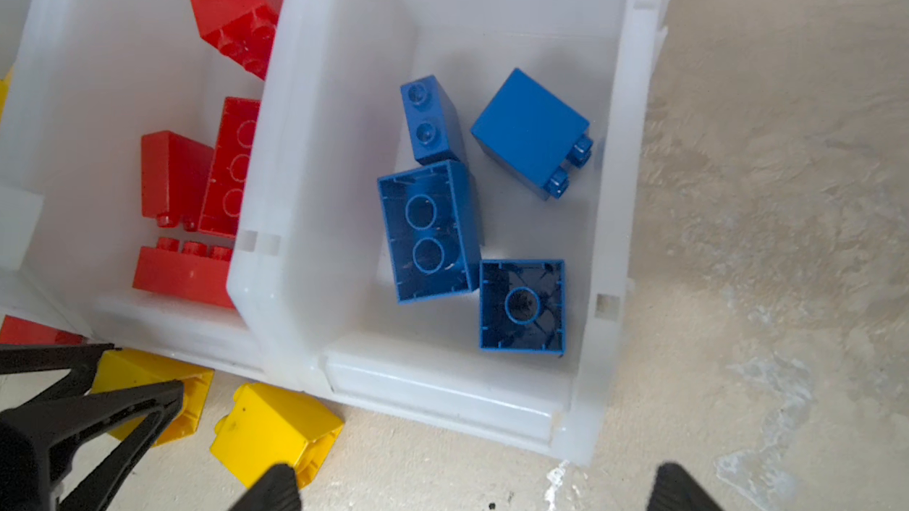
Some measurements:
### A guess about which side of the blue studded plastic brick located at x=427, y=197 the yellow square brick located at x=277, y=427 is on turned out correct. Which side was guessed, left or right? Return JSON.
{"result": "left"}

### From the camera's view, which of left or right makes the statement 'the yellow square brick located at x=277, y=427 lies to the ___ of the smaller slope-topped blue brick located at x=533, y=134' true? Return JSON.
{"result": "left"}

